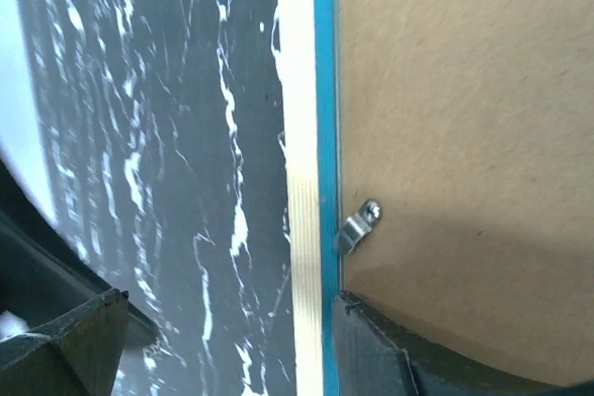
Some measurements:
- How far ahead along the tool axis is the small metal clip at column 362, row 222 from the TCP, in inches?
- 0.4in.
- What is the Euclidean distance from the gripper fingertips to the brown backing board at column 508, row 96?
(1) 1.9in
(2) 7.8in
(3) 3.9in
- 3
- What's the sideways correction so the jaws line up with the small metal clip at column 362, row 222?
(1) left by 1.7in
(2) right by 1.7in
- 2
